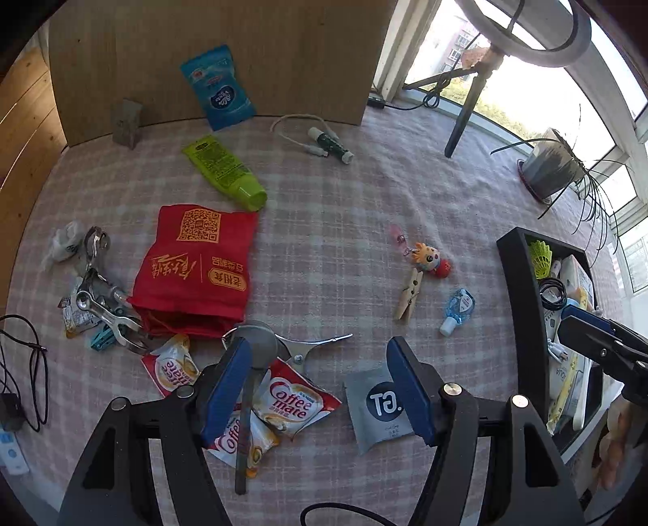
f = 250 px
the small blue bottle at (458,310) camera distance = 24.4 centimetres
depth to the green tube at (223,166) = 24.7 centimetres
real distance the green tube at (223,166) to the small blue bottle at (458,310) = 30.7 centimetres
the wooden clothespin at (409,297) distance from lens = 24.6 centimetres
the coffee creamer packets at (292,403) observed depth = 17.6 centimetres
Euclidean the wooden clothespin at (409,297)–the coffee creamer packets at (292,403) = 15.4 centimetres
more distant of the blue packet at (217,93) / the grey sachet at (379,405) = the blue packet
